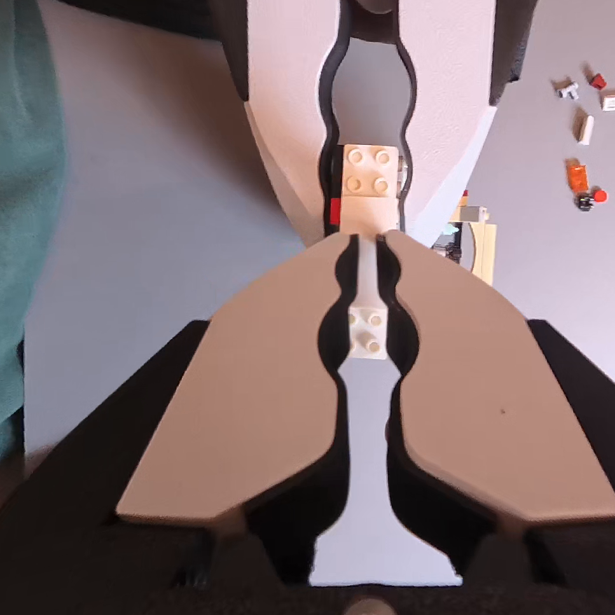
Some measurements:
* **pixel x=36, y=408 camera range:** 37.8 centimetres
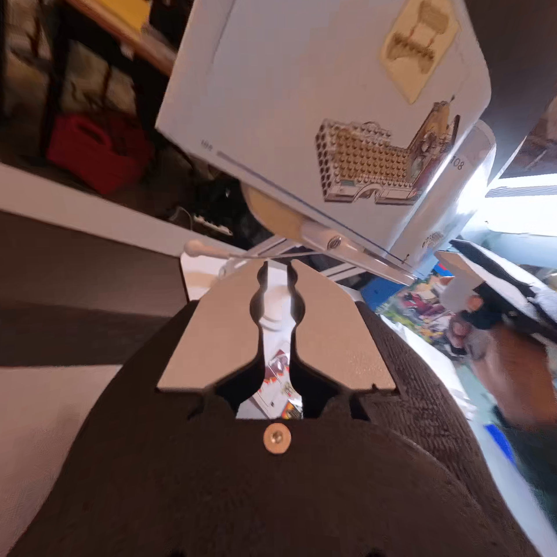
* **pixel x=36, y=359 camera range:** 14.8 centimetres
